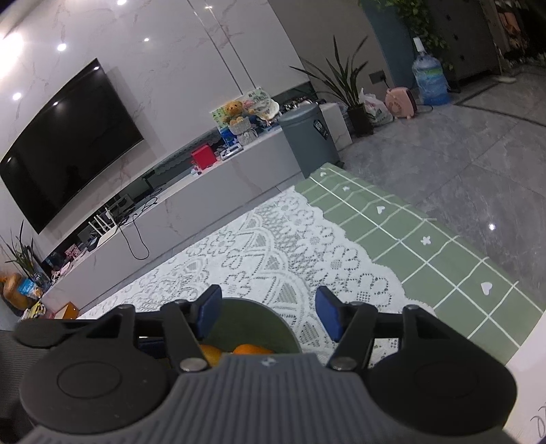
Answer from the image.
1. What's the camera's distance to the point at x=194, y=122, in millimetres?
1574 millimetres
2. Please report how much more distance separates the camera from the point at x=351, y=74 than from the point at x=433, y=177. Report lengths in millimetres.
411 millimetres
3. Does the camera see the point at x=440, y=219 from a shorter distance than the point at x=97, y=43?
Yep
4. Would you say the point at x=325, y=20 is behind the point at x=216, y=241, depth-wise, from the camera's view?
Yep
